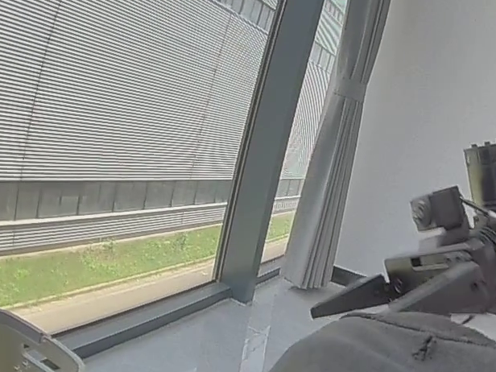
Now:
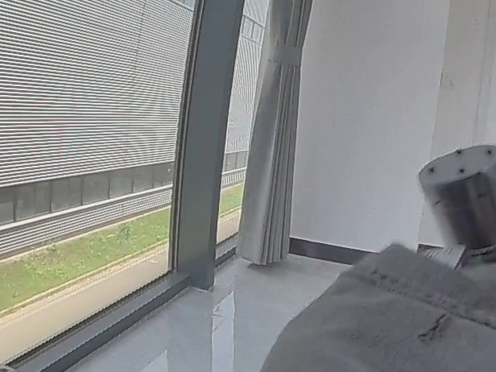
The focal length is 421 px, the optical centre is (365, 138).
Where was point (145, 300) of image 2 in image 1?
[185, 303]
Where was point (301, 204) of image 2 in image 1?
[348, 236]
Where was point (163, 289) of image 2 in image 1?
[203, 296]
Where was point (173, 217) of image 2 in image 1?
[224, 231]
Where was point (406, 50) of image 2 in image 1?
[468, 95]
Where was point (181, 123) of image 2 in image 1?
[243, 142]
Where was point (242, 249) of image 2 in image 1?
[286, 270]
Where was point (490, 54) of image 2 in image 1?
out of view
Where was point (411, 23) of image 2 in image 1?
[475, 69]
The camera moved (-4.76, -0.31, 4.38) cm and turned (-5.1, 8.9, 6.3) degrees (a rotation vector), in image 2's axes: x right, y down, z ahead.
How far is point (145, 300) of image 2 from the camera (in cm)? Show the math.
In image 1: (185, 303)
Lens distortion: too large to triangulate
Estimated depth ≈ 130.5 cm
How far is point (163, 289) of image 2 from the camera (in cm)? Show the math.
In image 1: (203, 296)
Lens distortion: too large to triangulate
Estimated depth ≈ 142.1 cm
